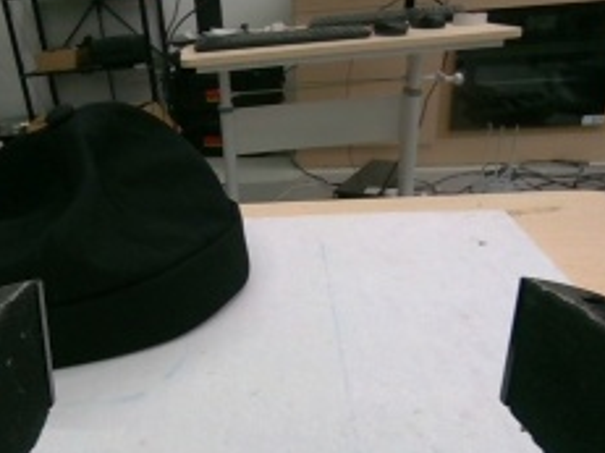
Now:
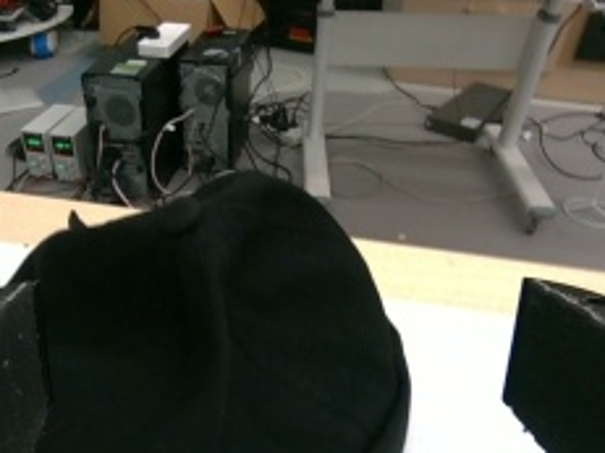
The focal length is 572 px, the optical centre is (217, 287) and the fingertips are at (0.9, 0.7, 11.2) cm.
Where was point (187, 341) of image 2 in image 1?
[68, 184]
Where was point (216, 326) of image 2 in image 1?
[84, 163]
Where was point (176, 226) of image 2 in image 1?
[57, 117]
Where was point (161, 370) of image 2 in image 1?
[52, 208]
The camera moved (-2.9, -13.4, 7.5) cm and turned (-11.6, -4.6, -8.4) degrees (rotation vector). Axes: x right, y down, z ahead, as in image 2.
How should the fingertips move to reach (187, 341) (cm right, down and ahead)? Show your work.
In image 1: (68, 184)
Lens distortion: small
Without the rotation = (68, 184) rotated by (11.6, 4.6, 8.4) degrees = (134, 43)
Parallax in y = 43 - 341 = -298 px
Pixels from centre = 43 - 287 = -244 px
Depth = (focal length * move down - pixels from centre * move ahead) / parallax = (572 * (-13.4) - (-244) * 7.5) / (-298) = (-7664.8 - (-1830)) / (-298) = -5834.8 / (-298) = 19.6 cm
Right of the camera = (x - centre x) * depth / focal length = (187 - 217) * 19.6 / 572 = -1.0 cm
Down from the camera = (y - centre y) * depth / focal length = (341 - 287) * 19.6 / 572 = 1.9 cm
From the fingertips = (right, down, depth) - fingertips = (-1.0, 1.9, 19.6) - (0.9, 0.7, 11.2) = (-1.9, 1.2, 8.4) cm
Between the fingers? no
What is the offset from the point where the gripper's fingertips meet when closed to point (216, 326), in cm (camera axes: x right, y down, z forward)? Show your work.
In image 1: (84, 163)
Lens distortion: small
Without the rotation = (84, 163) rotated by (11.6, 4.6, 8.4) degrees = (153, 21)
Parallax in y = 21 - 326 = -305 px
Pixels from centre = 21 - 287 = -266 px
Depth = (focal length * move down - pixels from centre * move ahead) / parallax = (572 * (-13.4) - (-266) * 7.5) / (-305) = (-7664.8 - (-1995)) / (-305) = -5669.8 / (-305) = 18.6 cm
Right of the camera = (x - centre x) * depth / focal length = (216 - 217) * 18.6 / 572 = 0.0 cm
Down from the camera = (y - centre y) * depth / focal length = (326 - 287) * 18.6 / 572 = 1.3 cm
From the fingertips = (right, down, depth) - fingertips = (0.0, 1.3, 18.6) - (0.9, 0.7, 11.2) = (-0.9, 0.6, 7.4) cm
Between the fingers? no
